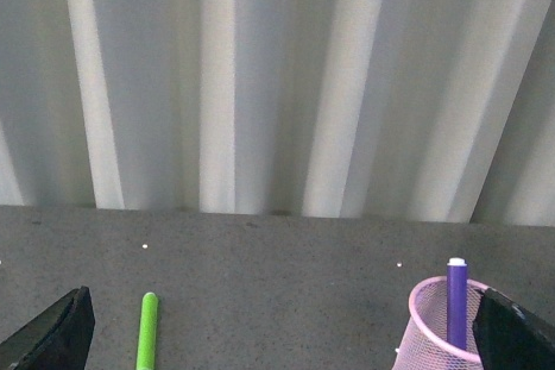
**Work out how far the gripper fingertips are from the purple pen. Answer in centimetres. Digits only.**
32.8

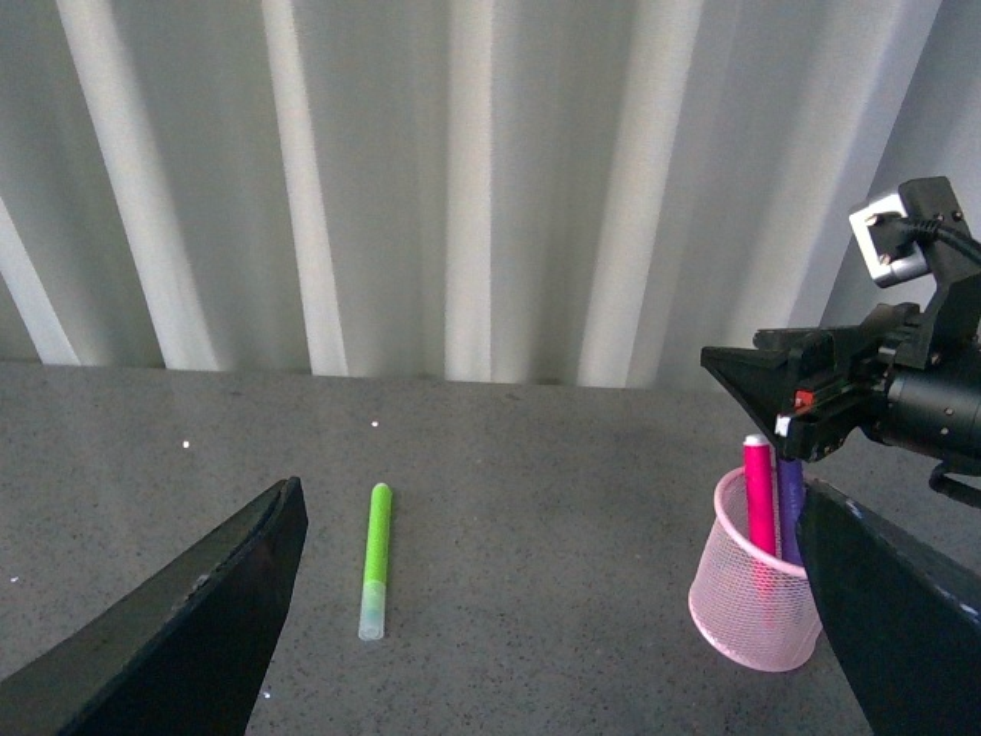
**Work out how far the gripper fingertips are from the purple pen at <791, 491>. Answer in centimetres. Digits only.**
30.3

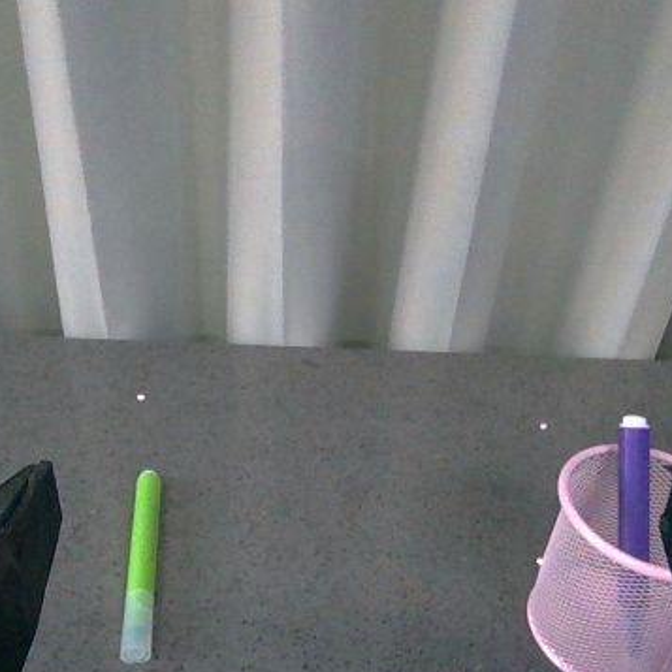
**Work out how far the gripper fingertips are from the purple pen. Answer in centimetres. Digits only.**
32.8

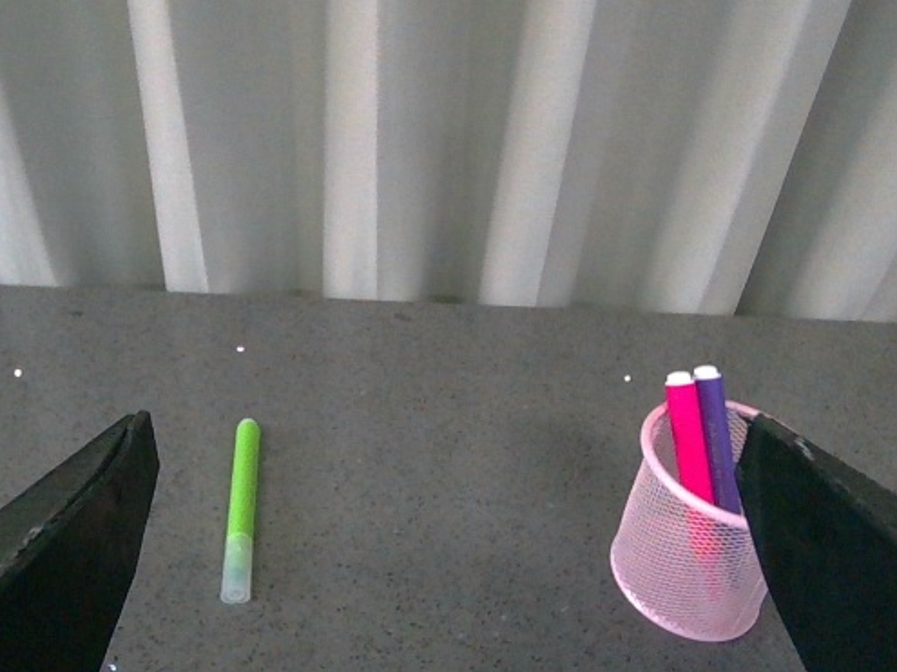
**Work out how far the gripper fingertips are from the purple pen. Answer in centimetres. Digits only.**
31.5

